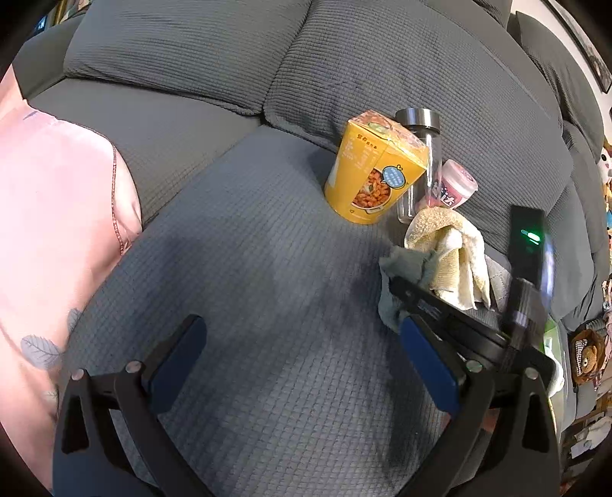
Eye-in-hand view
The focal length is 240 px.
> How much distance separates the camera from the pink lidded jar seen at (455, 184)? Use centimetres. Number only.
28
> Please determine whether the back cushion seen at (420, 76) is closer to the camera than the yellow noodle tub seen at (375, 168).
nope
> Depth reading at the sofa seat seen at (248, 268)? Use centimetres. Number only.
19
